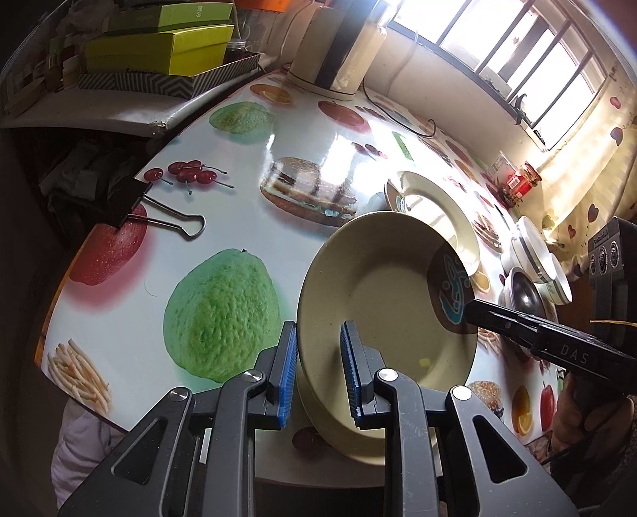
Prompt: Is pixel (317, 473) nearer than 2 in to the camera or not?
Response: No

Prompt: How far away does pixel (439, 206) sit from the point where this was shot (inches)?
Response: About 11.2 in

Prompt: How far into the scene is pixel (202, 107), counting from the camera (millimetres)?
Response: About 271 mm

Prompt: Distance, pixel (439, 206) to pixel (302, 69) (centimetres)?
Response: About 34.1 cm

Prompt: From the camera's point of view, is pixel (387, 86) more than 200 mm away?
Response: Yes

